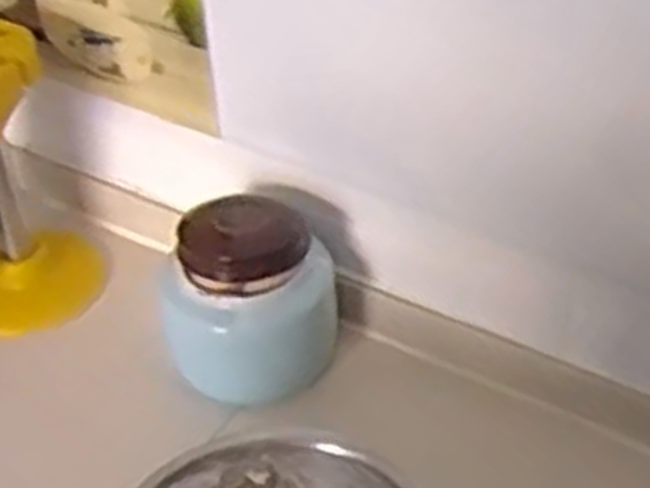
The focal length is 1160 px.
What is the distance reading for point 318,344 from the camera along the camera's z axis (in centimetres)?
86.4

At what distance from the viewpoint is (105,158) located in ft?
3.395

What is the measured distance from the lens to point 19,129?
3.496ft

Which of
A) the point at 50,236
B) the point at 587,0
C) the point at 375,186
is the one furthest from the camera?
the point at 50,236

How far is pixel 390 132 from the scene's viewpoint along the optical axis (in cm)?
85.0

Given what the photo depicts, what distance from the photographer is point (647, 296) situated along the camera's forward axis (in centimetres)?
81.4

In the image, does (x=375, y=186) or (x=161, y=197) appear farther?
(x=161, y=197)

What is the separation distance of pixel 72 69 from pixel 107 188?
0.370 feet

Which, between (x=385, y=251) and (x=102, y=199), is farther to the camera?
(x=102, y=199)

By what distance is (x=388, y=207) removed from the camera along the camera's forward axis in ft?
2.887

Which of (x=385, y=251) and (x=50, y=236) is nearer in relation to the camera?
(x=385, y=251)

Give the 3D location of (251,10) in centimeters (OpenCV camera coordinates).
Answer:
(-5.1, -16.4, 82.4)

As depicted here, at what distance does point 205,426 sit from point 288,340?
0.289ft

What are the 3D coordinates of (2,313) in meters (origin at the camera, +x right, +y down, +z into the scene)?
(-0.269, 0.059, 0.989)

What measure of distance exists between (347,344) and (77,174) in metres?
0.311

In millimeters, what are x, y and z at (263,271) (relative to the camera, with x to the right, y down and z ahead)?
(-44, 19, 825)

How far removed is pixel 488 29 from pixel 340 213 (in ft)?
0.629

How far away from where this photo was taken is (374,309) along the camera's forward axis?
2.995 ft

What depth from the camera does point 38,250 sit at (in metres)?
0.994

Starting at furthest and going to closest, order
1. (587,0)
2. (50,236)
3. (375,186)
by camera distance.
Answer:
(50,236) > (375,186) > (587,0)

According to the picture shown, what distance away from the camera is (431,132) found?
83.8 cm

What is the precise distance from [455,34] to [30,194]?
0.444 meters

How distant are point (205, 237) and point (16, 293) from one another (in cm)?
22.4
